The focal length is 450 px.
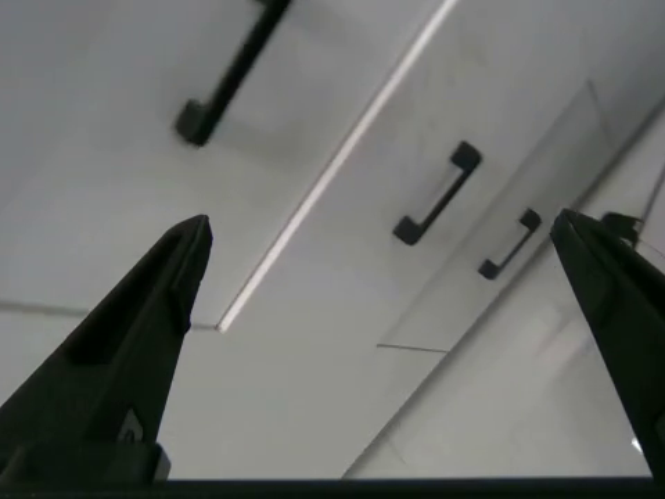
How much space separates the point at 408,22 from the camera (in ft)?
0.985

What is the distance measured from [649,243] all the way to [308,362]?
14.59 inches

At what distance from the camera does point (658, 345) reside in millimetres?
84

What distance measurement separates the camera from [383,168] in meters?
0.353

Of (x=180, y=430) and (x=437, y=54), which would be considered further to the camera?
(x=180, y=430)

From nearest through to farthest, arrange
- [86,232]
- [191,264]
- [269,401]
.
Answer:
[191,264]
[86,232]
[269,401]

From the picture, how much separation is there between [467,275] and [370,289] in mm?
147

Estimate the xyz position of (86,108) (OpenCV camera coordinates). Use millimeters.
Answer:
(-123, -70, 236)

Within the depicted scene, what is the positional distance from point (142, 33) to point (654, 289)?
240 millimetres

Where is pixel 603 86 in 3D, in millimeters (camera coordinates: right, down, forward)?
(281, -168, 460)

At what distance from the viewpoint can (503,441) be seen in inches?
27.32

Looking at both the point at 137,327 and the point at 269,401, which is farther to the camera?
the point at 269,401

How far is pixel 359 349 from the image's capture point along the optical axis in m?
0.484

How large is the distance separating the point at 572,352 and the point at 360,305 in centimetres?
41.2

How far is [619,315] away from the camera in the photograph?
98 millimetres

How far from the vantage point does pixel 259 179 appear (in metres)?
0.311

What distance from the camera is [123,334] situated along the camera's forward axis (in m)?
0.090

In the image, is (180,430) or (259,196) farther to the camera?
(180,430)

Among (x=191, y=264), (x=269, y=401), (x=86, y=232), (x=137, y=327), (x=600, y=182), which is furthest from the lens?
(x=600, y=182)

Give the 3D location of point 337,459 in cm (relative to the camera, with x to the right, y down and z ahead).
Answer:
(0.8, 29.0, 62.4)

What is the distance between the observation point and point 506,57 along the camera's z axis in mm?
357

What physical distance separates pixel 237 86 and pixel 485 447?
2.230 feet

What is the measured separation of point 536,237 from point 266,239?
1.259 ft
